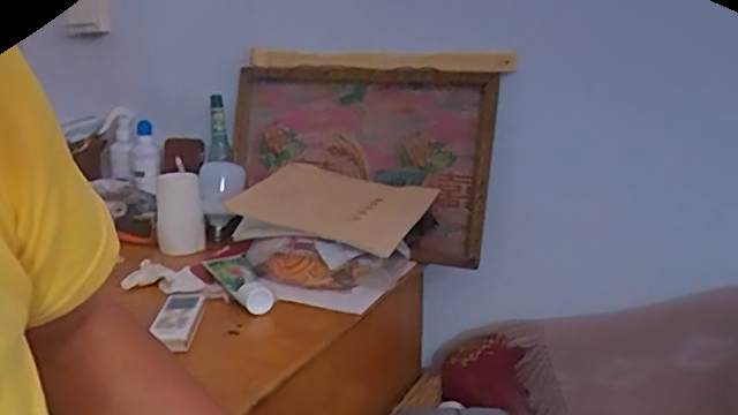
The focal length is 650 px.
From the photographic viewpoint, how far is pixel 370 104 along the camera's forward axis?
3.288 feet

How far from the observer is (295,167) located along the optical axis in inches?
40.96

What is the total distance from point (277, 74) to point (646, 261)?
2.027ft

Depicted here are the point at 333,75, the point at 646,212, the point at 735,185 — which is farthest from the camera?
the point at 333,75

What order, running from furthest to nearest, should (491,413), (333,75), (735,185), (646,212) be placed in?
(333,75) → (491,413) → (646,212) → (735,185)

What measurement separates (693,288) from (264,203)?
1.968ft

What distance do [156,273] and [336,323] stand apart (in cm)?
26.3

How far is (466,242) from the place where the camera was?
92.5 centimetres

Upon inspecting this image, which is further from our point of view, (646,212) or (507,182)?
(507,182)

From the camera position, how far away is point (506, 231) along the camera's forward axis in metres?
1.180

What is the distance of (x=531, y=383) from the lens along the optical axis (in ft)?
3.022

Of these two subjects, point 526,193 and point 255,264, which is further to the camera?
point 526,193

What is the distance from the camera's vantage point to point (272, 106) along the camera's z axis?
107.5 centimetres

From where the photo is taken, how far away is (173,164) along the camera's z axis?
107.0cm

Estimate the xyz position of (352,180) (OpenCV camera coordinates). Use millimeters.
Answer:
(-25, -41, 989)

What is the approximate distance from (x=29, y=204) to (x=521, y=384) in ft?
2.625

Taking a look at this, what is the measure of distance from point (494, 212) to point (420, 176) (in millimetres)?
293

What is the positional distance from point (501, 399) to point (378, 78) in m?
0.512

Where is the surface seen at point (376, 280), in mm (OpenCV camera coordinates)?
(10, 95, 840)

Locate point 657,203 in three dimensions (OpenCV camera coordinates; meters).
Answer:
(0.302, -0.004, 0.679)

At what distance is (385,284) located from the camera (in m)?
0.838

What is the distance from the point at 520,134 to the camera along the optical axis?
1.044m

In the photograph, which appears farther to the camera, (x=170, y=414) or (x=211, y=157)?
(x=211, y=157)
